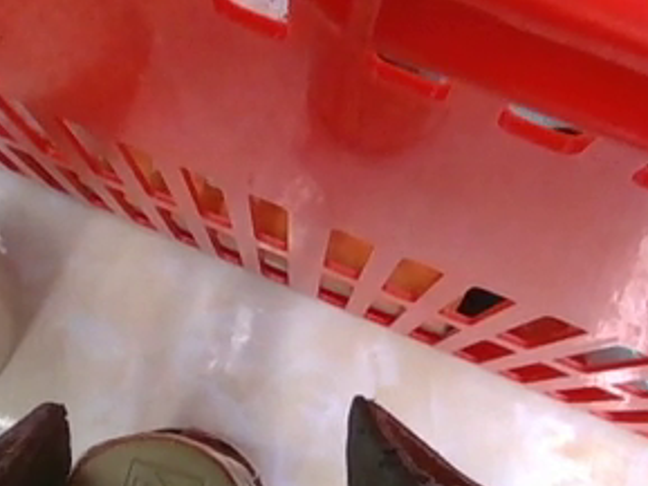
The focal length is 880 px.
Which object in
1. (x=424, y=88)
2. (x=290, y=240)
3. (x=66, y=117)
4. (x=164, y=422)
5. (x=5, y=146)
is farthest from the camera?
(x=164, y=422)

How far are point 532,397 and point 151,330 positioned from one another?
0.122 m

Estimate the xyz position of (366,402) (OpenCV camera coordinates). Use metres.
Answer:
(0.007, 0.028, 0.152)

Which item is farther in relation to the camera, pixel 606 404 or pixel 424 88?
pixel 606 404

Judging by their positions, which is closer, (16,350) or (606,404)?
(606,404)

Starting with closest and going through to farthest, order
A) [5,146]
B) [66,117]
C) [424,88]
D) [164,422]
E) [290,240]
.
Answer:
[424,88] < [66,117] < [290,240] < [5,146] < [164,422]

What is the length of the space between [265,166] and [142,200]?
87 millimetres

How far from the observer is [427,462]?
11.6cm

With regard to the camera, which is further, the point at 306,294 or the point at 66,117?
the point at 306,294

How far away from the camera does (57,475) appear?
0.397ft

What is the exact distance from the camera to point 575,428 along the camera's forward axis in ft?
0.920

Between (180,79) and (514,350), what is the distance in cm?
12.9

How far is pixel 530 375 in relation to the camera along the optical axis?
249 mm

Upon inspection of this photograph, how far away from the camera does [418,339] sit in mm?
277

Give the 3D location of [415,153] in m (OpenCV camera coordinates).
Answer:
(0.012, -0.011, 0.116)

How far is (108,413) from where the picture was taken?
0.267 m

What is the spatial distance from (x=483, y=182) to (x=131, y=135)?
0.079 meters

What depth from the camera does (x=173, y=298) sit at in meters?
0.279

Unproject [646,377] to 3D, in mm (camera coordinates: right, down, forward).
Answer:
(68, 29, 193)

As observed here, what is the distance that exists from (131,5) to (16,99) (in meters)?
0.081

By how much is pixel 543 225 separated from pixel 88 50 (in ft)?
0.228

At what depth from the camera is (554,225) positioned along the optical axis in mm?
120

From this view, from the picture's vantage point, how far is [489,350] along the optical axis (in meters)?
0.237
